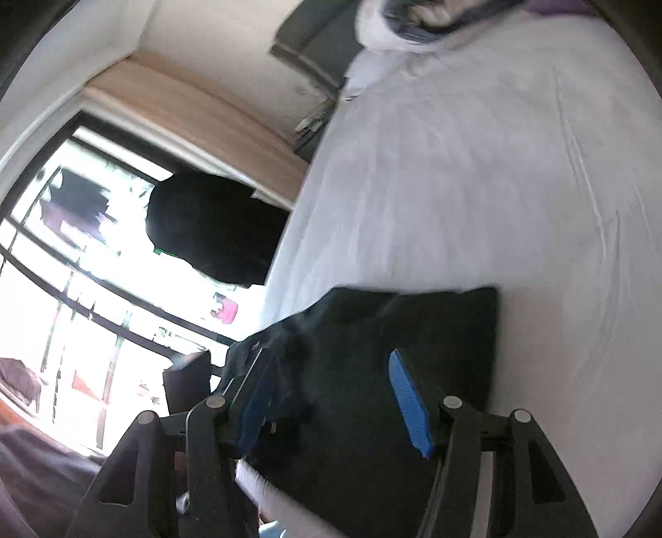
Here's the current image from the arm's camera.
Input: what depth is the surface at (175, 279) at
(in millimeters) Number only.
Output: 2069
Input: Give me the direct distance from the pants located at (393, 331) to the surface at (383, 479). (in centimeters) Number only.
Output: 13.3
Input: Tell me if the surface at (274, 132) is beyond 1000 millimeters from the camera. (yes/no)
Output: Yes.
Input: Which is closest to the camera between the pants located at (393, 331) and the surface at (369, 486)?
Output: surface at (369, 486)
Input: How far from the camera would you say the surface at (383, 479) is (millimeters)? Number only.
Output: 156
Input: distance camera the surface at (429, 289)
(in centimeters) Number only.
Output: 23.6
